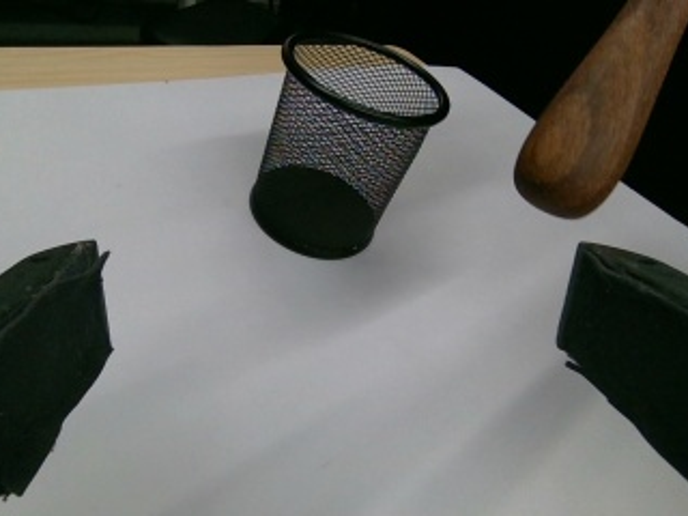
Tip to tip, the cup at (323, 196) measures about 12.6 centimeters.
